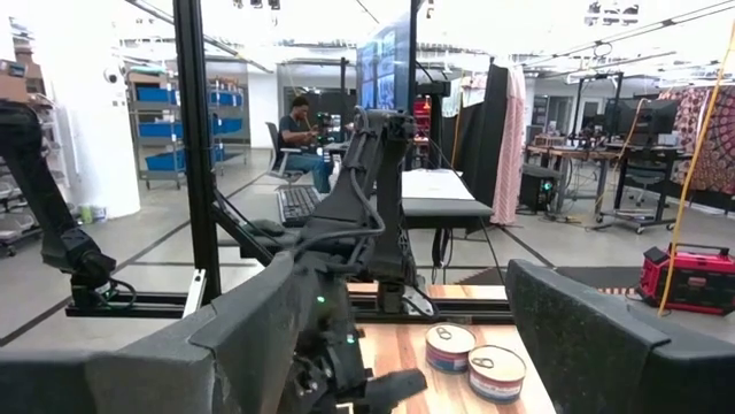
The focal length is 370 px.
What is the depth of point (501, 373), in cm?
53.8
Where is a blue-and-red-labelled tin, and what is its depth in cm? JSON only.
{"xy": [496, 362], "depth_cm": 56.0}
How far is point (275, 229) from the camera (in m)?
1.020
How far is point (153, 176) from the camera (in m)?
5.067
